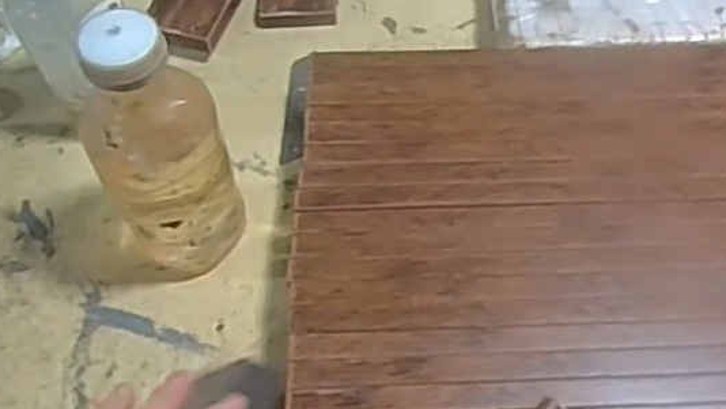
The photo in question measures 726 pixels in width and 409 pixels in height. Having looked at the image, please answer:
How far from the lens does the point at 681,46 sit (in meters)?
0.579

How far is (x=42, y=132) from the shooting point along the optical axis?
2.204ft

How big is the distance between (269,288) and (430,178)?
13.2cm

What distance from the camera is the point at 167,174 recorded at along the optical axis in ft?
1.586

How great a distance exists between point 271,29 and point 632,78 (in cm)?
29.3

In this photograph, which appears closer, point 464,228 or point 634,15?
point 464,228

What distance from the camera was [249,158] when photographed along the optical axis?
63.4 centimetres

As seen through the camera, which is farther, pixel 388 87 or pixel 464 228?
pixel 388 87

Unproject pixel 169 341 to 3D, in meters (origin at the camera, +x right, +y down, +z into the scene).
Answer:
(-0.120, 0.085, 0.571)

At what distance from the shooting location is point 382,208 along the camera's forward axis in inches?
21.12

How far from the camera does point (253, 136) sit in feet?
2.116

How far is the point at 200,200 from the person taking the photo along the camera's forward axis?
1.660 feet

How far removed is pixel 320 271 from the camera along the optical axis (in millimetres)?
518

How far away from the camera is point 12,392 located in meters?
0.562

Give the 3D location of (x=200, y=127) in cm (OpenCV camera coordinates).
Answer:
(-8.8, -4.4, 48.3)

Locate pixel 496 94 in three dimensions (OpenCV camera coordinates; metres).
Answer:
(0.093, -0.076, 0.572)

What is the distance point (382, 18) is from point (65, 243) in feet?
0.958

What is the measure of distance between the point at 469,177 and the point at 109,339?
25.0cm

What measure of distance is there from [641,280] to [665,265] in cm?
1.9

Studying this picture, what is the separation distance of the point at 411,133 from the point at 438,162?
29 millimetres
